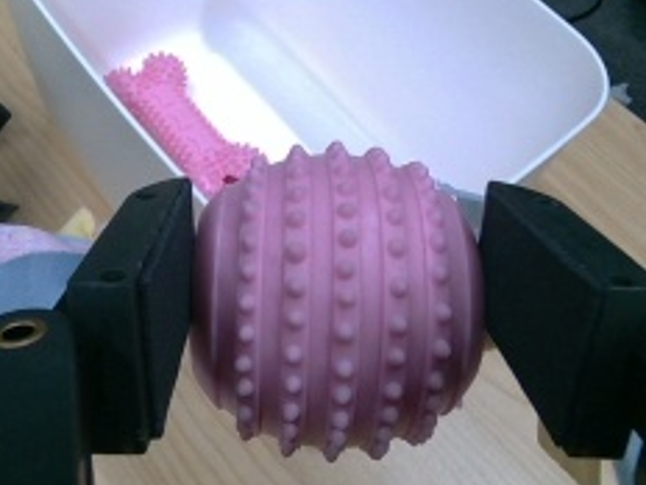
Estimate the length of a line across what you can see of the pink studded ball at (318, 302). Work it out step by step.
Real size ≈ 4.6 cm
Edges: (194, 310), (483, 293)
Apparent size = √((483 − 194)² + (310 − 293)²) = 289 px
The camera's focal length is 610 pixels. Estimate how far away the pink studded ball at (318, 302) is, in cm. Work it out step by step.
Distance = focal length × real size / apparent size = 610 × 4.6 / 289 = 9.7 cm
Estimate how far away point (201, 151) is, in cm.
33.9
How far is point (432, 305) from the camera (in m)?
0.092
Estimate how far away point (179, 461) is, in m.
0.286
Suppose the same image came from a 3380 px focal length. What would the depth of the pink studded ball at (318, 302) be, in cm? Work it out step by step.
Distance = focal length × real size / apparent size = 3380 × 4.6 / 289 = 53.8 cm
